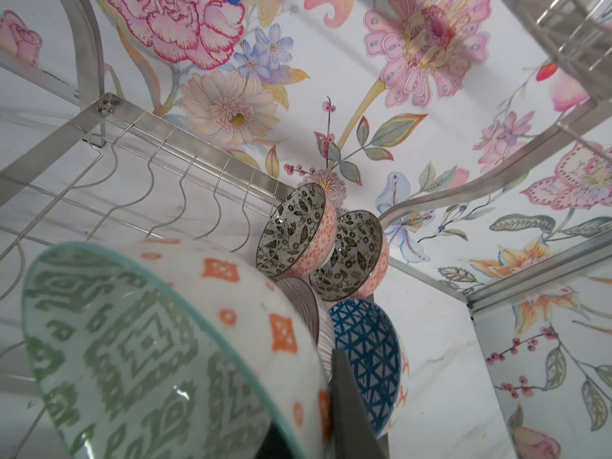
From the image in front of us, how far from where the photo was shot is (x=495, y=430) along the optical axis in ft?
1.360

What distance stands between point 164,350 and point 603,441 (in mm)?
632

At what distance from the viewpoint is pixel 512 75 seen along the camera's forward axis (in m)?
0.304

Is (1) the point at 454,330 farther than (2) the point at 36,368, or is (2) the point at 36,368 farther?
(1) the point at 454,330

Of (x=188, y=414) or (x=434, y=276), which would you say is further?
(x=434, y=276)

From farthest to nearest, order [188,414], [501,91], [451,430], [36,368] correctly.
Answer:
[451,430]
[501,91]
[188,414]
[36,368]

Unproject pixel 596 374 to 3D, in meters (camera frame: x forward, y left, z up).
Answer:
(0.415, -0.480, -0.224)

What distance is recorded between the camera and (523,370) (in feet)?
1.647

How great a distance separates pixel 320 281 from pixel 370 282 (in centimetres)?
8.5

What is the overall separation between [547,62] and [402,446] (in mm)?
473

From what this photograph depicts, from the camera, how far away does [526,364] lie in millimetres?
500

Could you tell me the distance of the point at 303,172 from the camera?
17.36 inches

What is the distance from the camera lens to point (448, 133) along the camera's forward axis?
14.51 inches

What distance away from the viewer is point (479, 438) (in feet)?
1.277

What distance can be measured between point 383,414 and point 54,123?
449 mm

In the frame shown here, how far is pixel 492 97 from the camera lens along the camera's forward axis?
1.072ft

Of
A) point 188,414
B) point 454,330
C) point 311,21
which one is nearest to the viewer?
point 188,414

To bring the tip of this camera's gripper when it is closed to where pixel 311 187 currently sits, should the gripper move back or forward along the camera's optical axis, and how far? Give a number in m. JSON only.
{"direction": "forward", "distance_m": 0.216}

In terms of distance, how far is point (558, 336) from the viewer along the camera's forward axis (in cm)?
47.2

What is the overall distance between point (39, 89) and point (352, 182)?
17.40 inches

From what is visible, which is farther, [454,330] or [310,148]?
[454,330]

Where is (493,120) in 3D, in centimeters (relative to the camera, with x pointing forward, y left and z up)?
(34.6, -26.7, 14.5)

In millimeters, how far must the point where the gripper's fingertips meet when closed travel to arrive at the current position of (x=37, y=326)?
100

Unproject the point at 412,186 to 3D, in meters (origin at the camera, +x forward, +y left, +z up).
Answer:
(0.445, -0.189, 0.072)

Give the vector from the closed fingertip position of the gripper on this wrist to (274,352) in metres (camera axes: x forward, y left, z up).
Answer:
(-0.036, 0.010, 0.020)

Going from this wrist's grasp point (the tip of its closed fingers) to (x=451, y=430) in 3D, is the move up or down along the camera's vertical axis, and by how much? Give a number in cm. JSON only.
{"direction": "down", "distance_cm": 22.4}

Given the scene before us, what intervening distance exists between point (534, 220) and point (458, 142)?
228 millimetres
